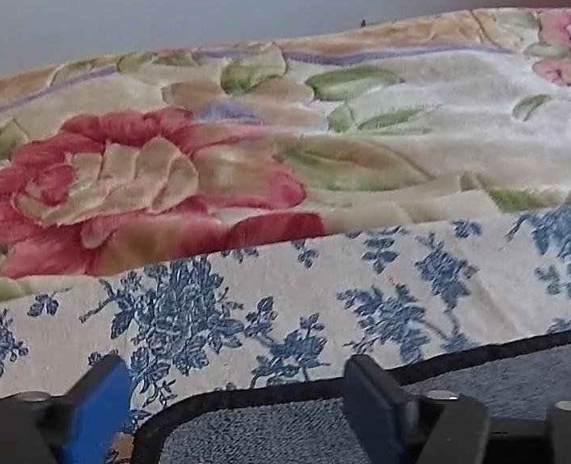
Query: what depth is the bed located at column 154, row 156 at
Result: 461mm
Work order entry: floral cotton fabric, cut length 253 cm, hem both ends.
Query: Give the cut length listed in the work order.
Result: 253 cm
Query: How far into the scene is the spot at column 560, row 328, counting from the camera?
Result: 246mm
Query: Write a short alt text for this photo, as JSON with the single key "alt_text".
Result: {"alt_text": "Gripper fingers in front of layered fabrics with floral patterns and a dark-edged grey-blue textile"}
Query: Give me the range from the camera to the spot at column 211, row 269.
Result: 291mm
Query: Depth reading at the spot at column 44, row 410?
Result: 95mm
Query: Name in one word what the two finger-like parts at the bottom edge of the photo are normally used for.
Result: Gripping
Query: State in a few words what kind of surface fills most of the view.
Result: Layered patterned fabrics
